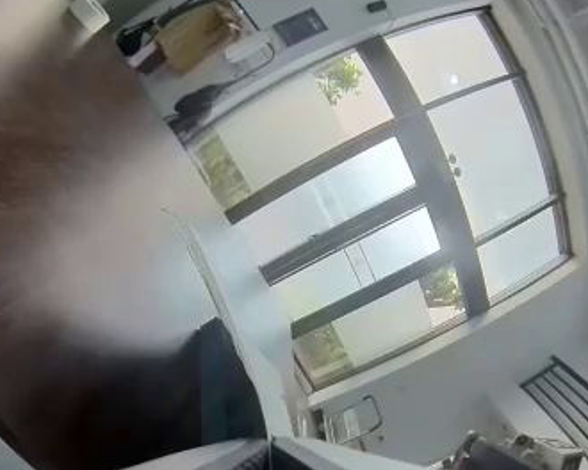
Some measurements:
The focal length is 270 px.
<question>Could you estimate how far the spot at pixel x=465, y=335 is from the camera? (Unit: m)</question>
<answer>2.93m</answer>
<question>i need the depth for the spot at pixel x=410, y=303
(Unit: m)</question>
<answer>3.21m</answer>
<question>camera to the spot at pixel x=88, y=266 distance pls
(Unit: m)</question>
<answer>0.21m</answer>
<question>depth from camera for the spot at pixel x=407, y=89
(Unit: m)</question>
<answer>2.95m</answer>
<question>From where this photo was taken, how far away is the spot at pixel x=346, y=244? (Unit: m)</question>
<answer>3.11m</answer>
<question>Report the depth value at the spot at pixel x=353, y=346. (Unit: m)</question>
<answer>3.26m</answer>
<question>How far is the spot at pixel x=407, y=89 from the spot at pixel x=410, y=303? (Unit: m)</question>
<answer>2.50m</answer>
